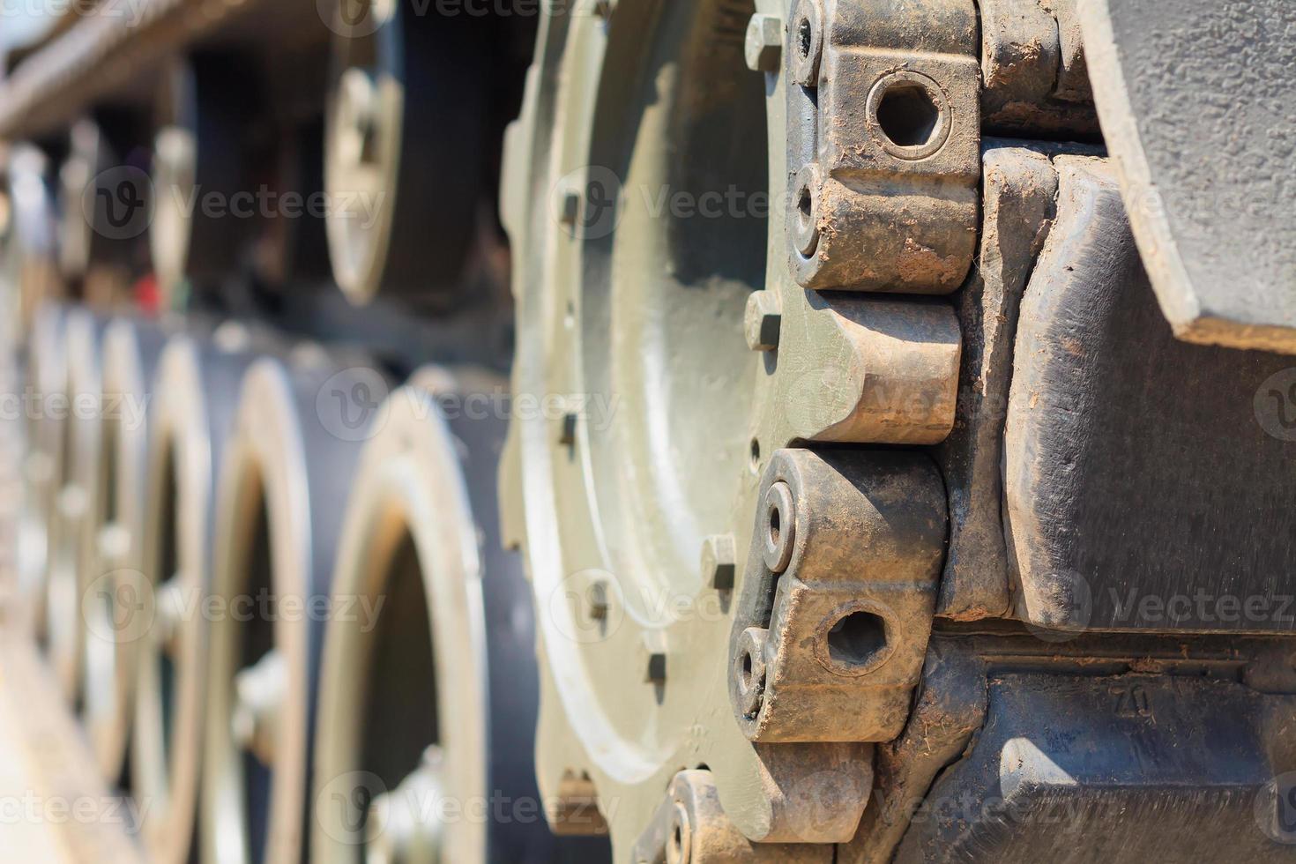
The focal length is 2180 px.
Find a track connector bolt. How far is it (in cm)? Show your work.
Pixel: (778, 526)
Edges: (777, 571), (779, 480)
Size in pixels = sqrt((779 - 777)^2 + (571 - 480)^2) = 91 px
Physical size: about 4.0 cm
Distance = focal length * physical size / size in pixels = 2180 * 4.0 / 91 = 95.8 cm
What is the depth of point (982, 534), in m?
0.95
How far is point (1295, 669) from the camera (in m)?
1.01
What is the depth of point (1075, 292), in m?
0.92
